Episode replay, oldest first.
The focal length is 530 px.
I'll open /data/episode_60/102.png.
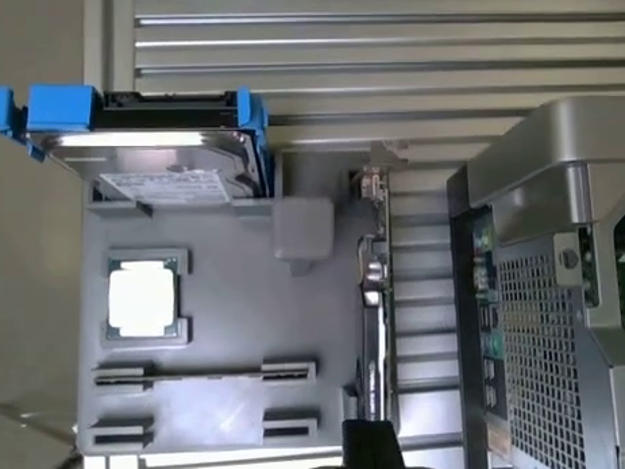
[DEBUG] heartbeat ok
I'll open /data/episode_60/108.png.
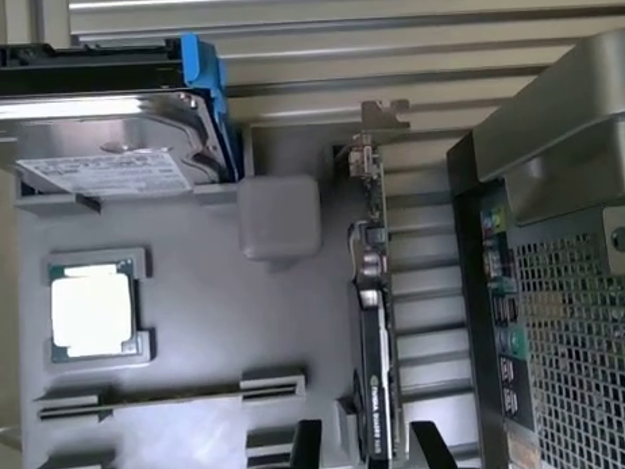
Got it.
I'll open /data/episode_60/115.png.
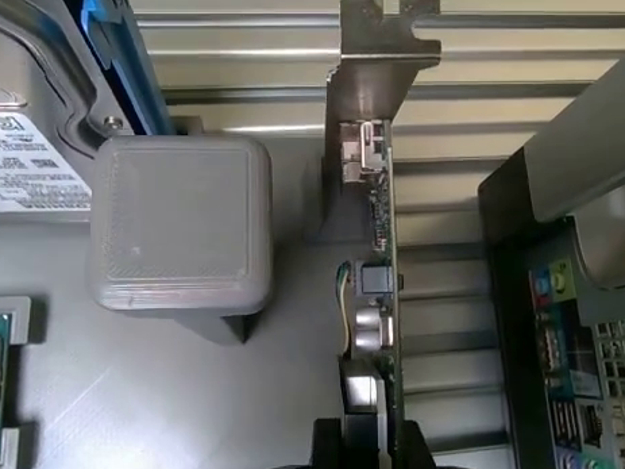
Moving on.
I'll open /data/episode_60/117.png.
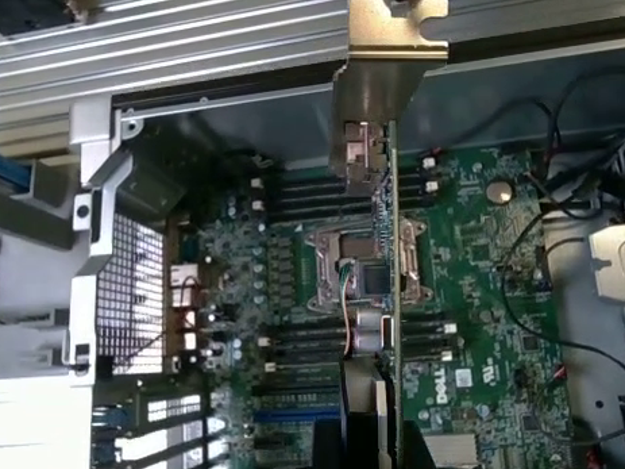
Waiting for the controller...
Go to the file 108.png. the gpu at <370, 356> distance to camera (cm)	24.2
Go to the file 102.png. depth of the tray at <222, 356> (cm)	36.3
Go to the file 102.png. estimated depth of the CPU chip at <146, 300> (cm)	35.3
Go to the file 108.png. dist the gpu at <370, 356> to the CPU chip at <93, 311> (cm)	15.6
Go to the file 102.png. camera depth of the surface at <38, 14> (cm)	130.0
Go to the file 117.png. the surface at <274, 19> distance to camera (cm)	53.8
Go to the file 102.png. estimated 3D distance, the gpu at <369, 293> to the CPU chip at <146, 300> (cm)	15.1
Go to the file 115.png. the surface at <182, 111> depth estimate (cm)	24.9
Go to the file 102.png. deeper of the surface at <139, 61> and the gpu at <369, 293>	surface at <139, 61>
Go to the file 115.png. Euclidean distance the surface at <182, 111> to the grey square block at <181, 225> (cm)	17.9
